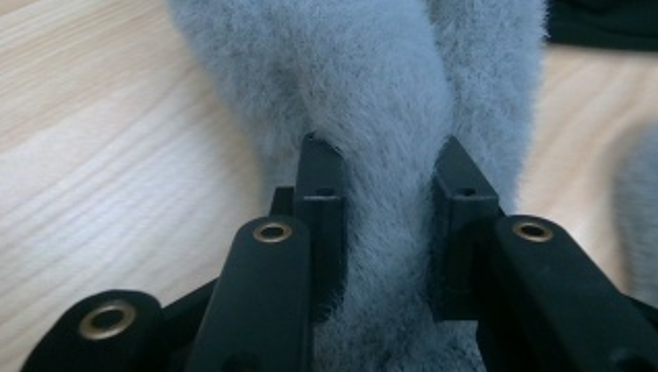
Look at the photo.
In terms of distance to the camera, which is greater: the surface at [36, 65] or the surface at [541, 234]? Format: JSON

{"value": "surface at [36, 65]"}

i need the depth for the surface at [147, 199]
Report lengths in mm. Format: JSON

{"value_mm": 160}

Tell me the distance from the viewpoint to the surface at [154, 135]. Report lengths in mm. Format: JSON

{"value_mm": 168}

Distance from the surface at [42, 286] to the surface at [468, 81], in mm? Format: JSON

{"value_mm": 145}

Judge whether the surface at [468, 81] lies more than 62 millimetres away from the camera. Format: JSON

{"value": true}

